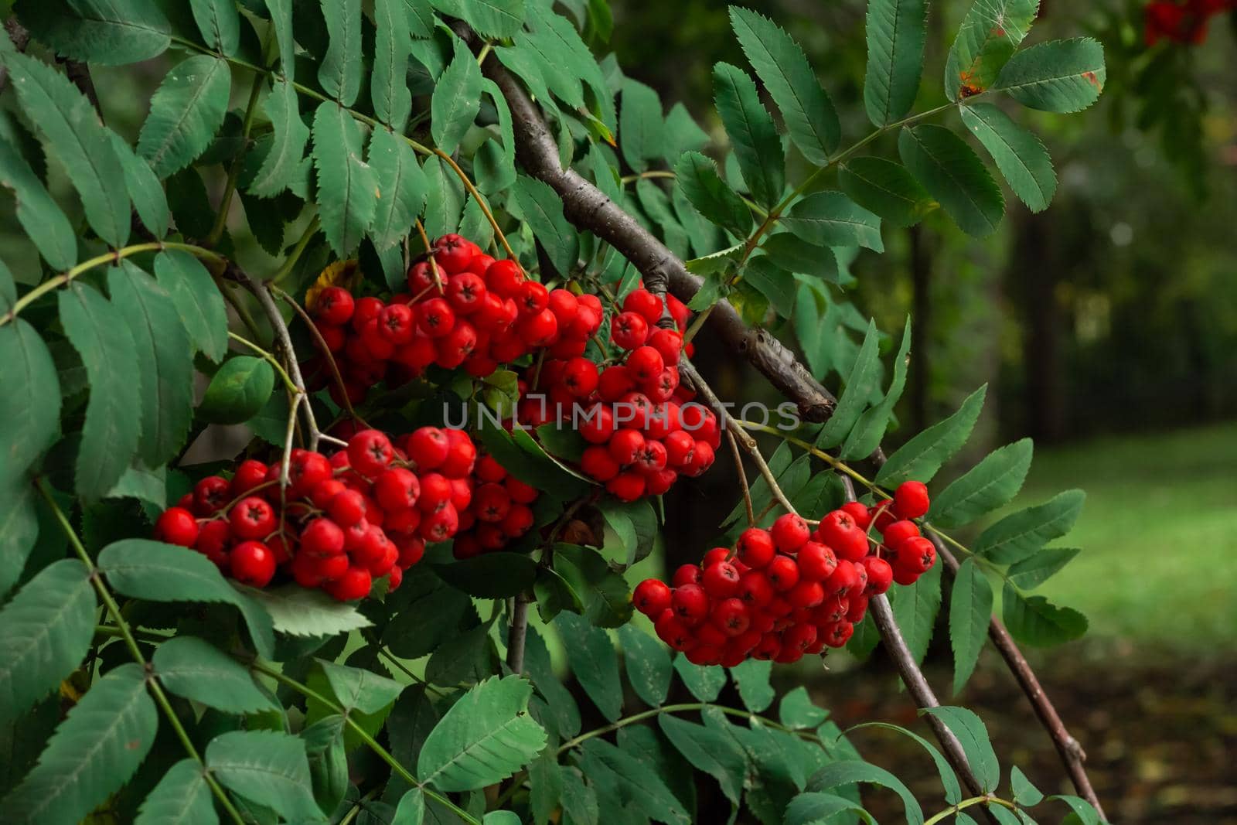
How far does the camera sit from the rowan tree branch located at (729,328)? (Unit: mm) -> 589 mm
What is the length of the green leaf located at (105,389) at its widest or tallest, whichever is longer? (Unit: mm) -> 52 mm
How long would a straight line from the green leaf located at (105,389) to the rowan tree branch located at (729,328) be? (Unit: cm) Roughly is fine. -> 22 cm
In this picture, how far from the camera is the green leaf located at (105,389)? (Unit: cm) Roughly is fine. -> 45 cm
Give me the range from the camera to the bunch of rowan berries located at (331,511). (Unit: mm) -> 467 mm
